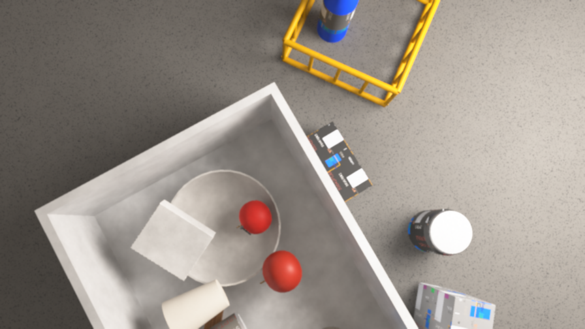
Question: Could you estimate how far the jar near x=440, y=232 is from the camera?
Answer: 70.7 centimetres

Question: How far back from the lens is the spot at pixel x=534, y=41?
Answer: 87.9 centimetres

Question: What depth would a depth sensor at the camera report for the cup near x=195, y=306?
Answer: 67.0 centimetres

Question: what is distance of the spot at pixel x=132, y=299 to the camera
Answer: 75.5 centimetres

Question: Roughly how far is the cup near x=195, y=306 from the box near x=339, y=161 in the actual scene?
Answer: 33.5 centimetres

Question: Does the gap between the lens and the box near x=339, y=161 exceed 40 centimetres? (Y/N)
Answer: Y

